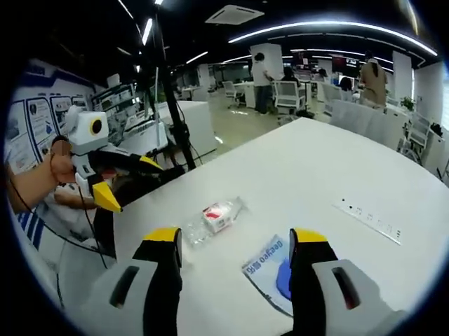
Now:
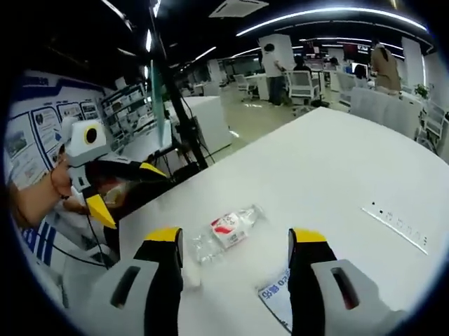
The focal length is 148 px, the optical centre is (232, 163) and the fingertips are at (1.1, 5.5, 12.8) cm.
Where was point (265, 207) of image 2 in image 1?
[248, 199]
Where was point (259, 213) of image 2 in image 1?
[242, 204]
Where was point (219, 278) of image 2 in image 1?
[209, 258]
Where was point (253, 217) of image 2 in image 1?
[238, 207]
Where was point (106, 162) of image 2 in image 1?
[107, 153]
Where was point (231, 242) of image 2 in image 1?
[220, 226]
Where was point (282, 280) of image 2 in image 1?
[263, 257]
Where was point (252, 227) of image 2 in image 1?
[237, 215]
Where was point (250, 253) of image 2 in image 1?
[236, 236]
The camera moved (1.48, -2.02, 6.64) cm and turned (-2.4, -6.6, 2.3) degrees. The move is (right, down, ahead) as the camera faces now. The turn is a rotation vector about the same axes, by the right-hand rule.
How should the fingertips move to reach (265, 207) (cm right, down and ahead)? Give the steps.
In image 1: (248, 199)
Lens distortion: too large to triangulate
Estimated depth ≈ 32.7 cm
Right of the camera ≈ 7.7 cm
Down from the camera ≈ 10.3 cm
Offset = (right, down, depth) - fingertips = (7.7, 10.3, 32.7) - (1.1, 5.5, 12.8) = (6.6, 4.8, 19.9) cm
Would the fingertips close on that exact spot? no
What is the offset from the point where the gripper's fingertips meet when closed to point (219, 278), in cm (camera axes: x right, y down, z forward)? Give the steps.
In image 1: (209, 258)
Lens distortion: too large to triangulate
Estimated depth ≈ 21.3 cm
Right of the camera ≈ -2.4 cm
Down from the camera ≈ 21.6 cm
Offset = (right, down, depth) - fingertips = (-2.4, 21.6, 21.3) - (1.1, 5.5, 12.8) = (-3.5, 16.1, 8.5) cm
Would the fingertips close on that exact spot? no
